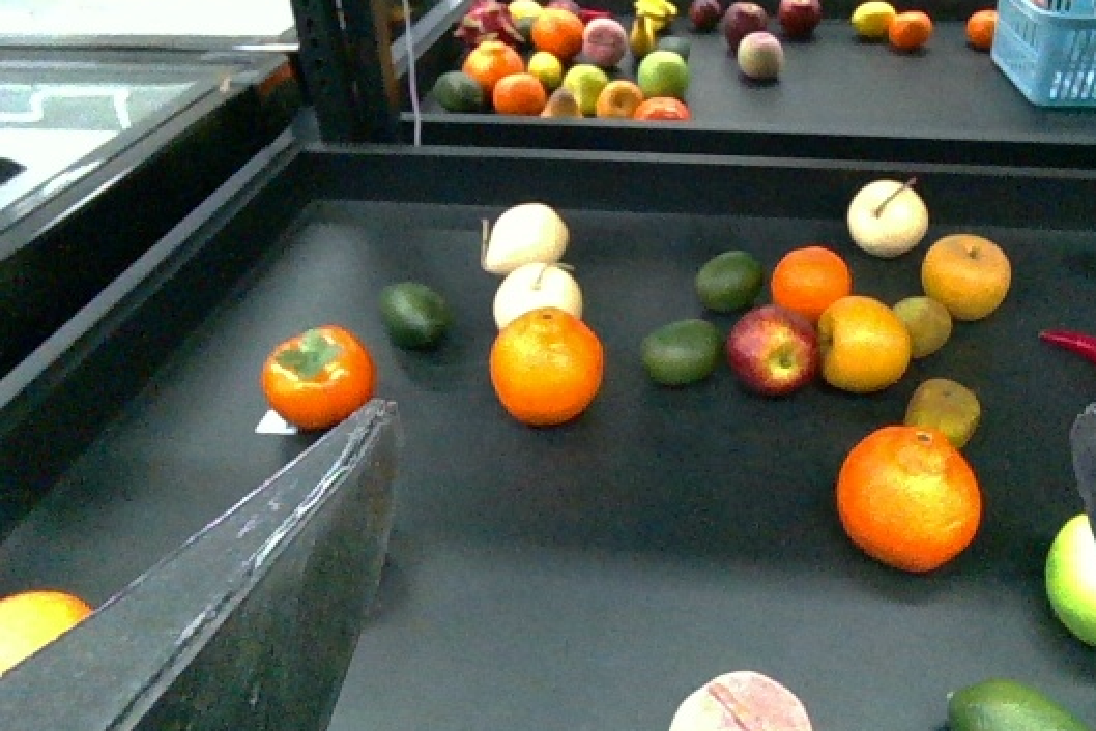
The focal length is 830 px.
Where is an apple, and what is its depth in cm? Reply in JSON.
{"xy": [771, 340], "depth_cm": 72.1}
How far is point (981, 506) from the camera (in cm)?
57.6
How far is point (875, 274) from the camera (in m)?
0.927
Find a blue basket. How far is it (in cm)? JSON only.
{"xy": [1070, 46], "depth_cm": 135.4}
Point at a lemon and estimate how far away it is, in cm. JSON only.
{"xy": [873, 19], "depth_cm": 168.6}
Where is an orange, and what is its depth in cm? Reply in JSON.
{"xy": [908, 491], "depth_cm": 56.0}
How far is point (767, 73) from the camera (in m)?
1.478
